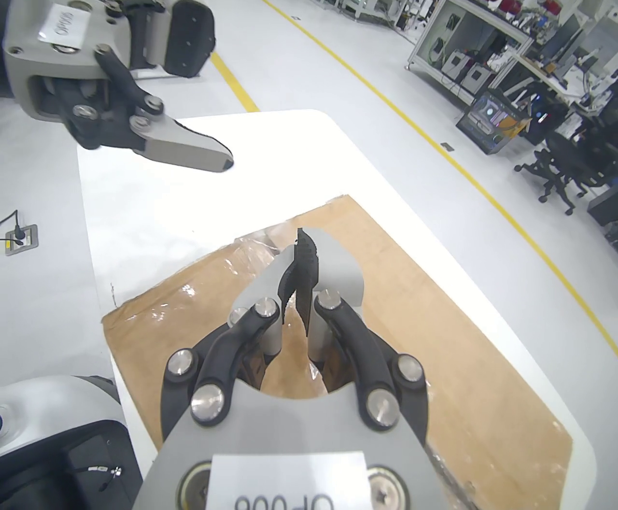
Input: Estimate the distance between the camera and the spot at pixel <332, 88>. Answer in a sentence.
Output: Seen from the camera, the spot at pixel <332, 88> lies at a depth of 2.05m.
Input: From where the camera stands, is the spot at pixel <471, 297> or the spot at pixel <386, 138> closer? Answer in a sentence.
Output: Of the two, the spot at pixel <471, 297> and the spot at pixel <386, 138>, the one nearest the camera is the spot at pixel <471, 297>.
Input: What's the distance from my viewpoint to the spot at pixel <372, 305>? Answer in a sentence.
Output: In this image, the depth of the spot at pixel <372, 305> is roughly 0.19m.
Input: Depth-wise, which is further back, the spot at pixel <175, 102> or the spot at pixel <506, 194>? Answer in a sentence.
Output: Of the spot at pixel <175, 102> and the spot at pixel <506, 194>, the one with the larger depth is the spot at pixel <506, 194>.
